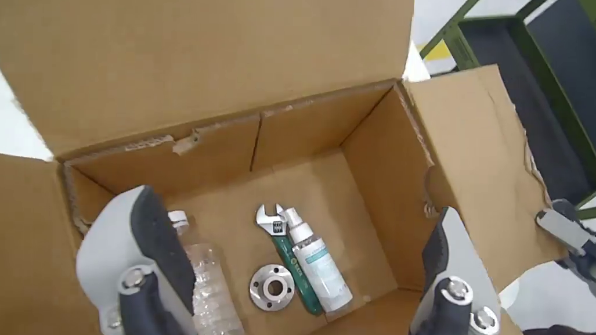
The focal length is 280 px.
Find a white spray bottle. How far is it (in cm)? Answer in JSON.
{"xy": [319, 271], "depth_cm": 32.9}
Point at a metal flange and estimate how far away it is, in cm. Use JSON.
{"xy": [273, 287], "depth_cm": 33.8}
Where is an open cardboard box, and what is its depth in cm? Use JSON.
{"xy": [190, 32], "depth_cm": 17.8}
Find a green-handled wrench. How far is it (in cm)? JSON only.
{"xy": [294, 271], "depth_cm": 35.0}
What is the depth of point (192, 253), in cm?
32.8
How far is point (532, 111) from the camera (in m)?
0.873
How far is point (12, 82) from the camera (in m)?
0.149
